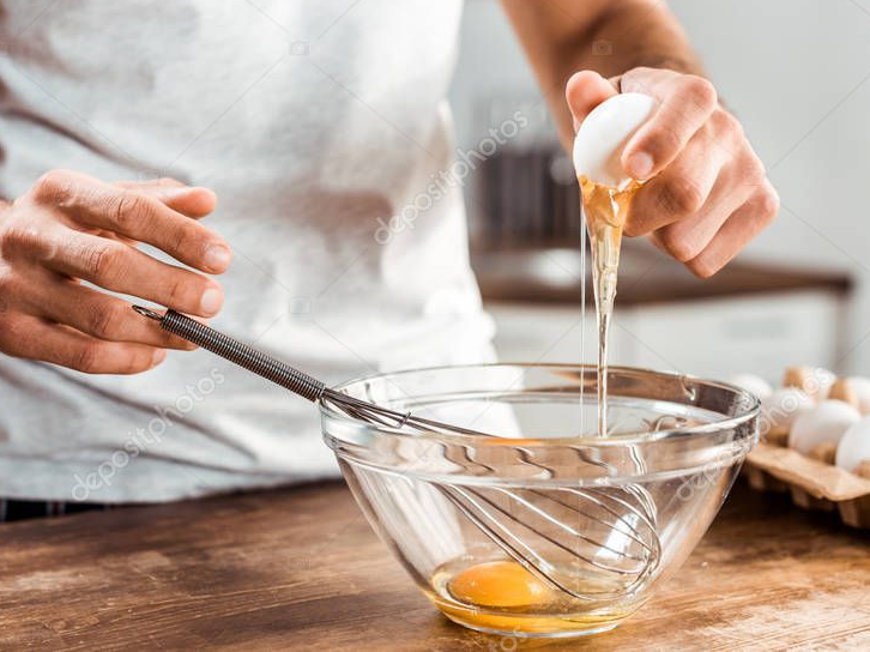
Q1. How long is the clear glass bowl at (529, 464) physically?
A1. From one end to the other, the clear glass bowl at (529, 464) is roughly 17.2 centimeters.

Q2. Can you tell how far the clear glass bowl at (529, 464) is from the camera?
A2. The camera is separated from the clear glass bowl at (529, 464) by 75.4 centimeters.

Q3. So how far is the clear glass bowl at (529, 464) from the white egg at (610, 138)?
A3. From the clear glass bowl at (529, 464) to the white egg at (610, 138) it is 17.0 centimeters.

